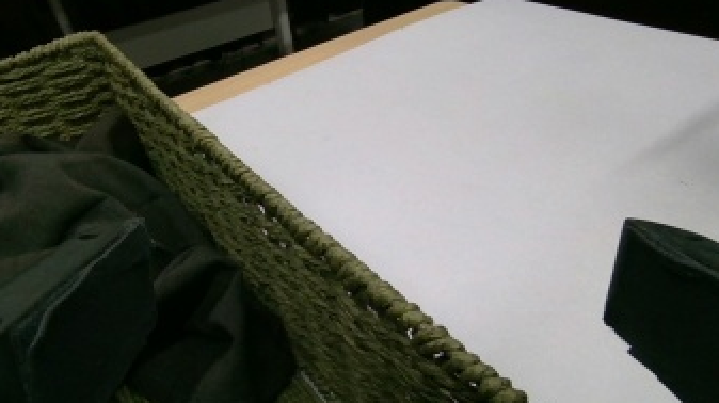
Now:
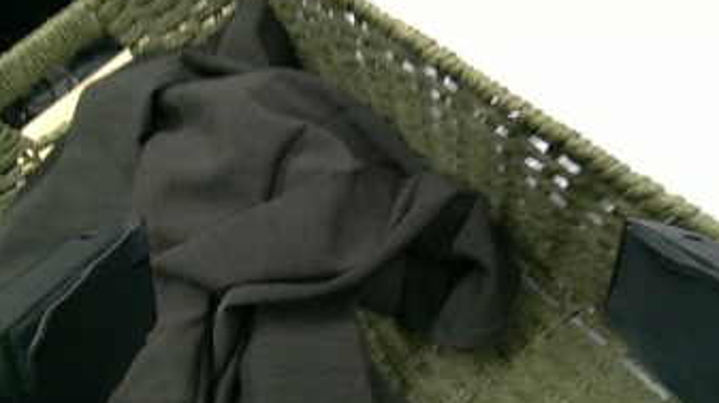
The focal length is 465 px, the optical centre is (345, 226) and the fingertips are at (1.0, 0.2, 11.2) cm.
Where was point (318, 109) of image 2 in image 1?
[134, 195]
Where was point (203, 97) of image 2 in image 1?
[20, 162]
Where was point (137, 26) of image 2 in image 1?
out of view
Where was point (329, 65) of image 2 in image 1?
[171, 174]
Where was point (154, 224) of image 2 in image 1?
out of view
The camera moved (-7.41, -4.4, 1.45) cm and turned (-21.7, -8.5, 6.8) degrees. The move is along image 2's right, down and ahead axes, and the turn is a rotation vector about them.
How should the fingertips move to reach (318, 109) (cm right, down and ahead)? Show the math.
Match in image 1: (134, 195)
Lens distortion: small
With the camera's turn undone = (134, 195) rotated by (21.7, 8.5, -6.8) degrees = (185, 35)
Parallax in x = 185 − 318 = -133 px
Pixels from centre = 185 − 345 = -160 px
Depth = (focal length × move right − pixels from centre × move ahead) ÷ parallax = (465 × (-7.41) − (-160) × 1.45) ÷ (-133) = (-3445.65 − (-232)) ÷ (-133) = -3213.65 ÷ (-133) = 24.2 cm
Right of the camera = (x − centre x) × depth ÷ focal length = (318 − 345) × 24.2 ÷ 465 = -1.4 cm
Down from the camera = (y − centre y) × depth ÷ focal length = (109 − 226) × 24.2 ÷ 465 = -6.1 cm
Offset = (right, down, depth) − fingertips = (-1.4, -6.1, 24.2) − (1.0, 0.2, 11.2) = (-2.4, -6.3, 13.0) cm
Between the fingers? no
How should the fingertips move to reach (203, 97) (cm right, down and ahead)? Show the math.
Match in image 1: (20, 162)
Lens distortion: small
With the camera's turn undone = (20, 162) rotated by (21.7, 8.5, -6.8) degrees = (69, 17)
Parallax in x = 69 − 203 = -134 px
Pixels from centre = 69 − 345 = -276 px
Depth = (focal length × move right − pixels from centre × move ahead) ÷ parallax = (465 × (-7.41) − (-276) × 1.45) ÷ (-134) = (-3445.65 − (-400.2)) ÷ (-134) = -3045.45 ÷ (-134) = 22.7 cm
Right of the camera = (x − centre x) × depth ÷ focal length = (203 − 345) × 22.7 ÷ 465 = -6.9 cm
Down from the camera = (y − centre y) × depth ÷ focal length = (97 − 226) × 22.7 ÷ 465 = -6.3 cm
Offset = (right, down, depth) − fingertips = (-6.9, -6.3, 22.7) − (1.0, 0.2, 11.2) = (-7.9, -6.5, 11.5) cm
Between the fingers? no
